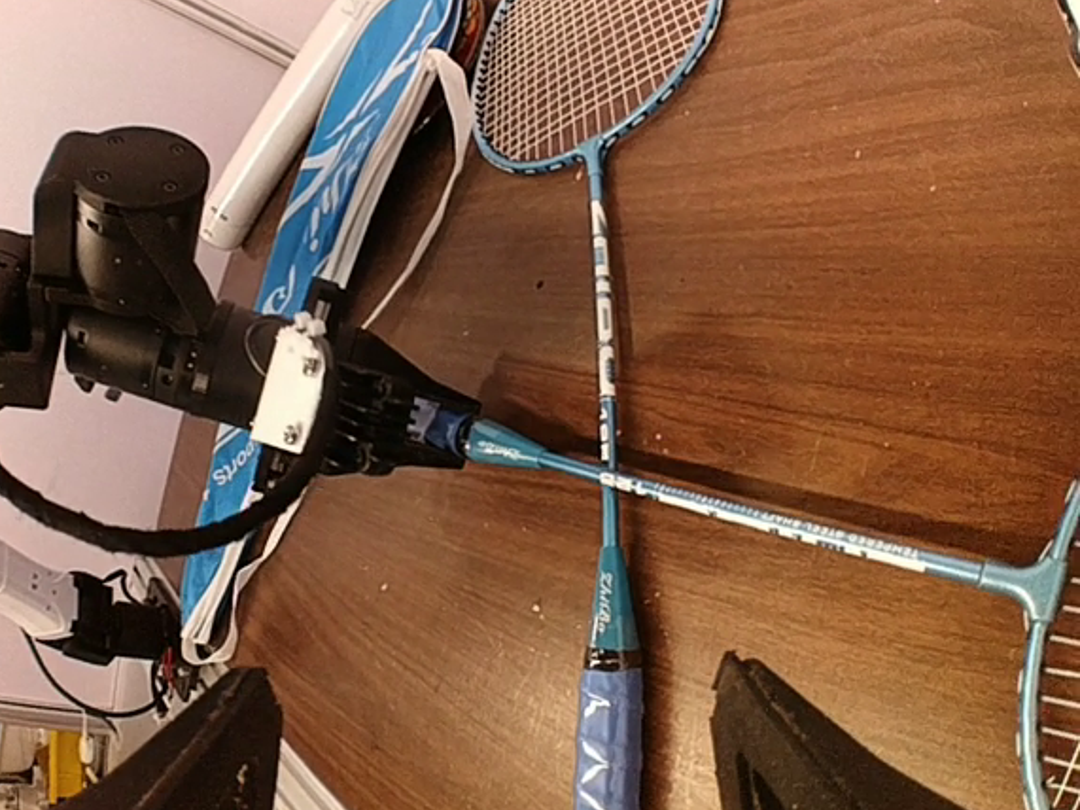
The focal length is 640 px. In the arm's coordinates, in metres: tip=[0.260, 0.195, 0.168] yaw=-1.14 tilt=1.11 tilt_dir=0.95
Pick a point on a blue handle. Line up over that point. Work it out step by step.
Blue handle: pixel (611, 695)
Going straight down, the gripper lands at: (811, 655)
Gap right in the image ≈ -0.074 m
Gap up in the image ≈ -0.008 m
Image right, in the arm's axes = (cos(yaw), sin(yaw)) = (cos(-1.14), sin(-1.14)) = (0.418, -0.909)
Image up, in the arm's axes = (-sin(yaw), cos(yaw)) = (0.909, 0.418)
Move = gap right · image right + gap up · image up = -0.074 · (0.418, -0.909) + (-0.008) · (0.909, 0.418) = (-0.038, 0.064) m
Target = tip + move = (0.260, 0.195) + (-0.038, 0.064) = (0.222, 0.259) m
Length of the move = √((-0.038)² + 0.064²) = 0.074 m
Lined up before moving (within 0.02 m)? 0.074 ≥ 0.02, so no
